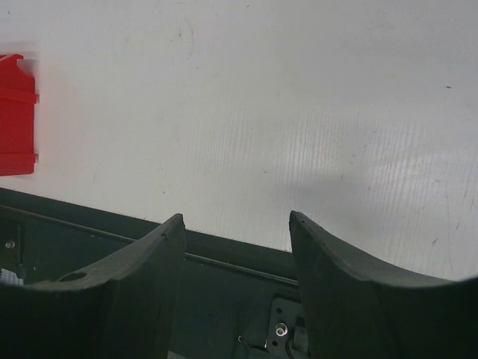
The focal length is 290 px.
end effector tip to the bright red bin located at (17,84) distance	43.2 cm
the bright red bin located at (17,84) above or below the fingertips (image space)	above
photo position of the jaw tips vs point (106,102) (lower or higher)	lower
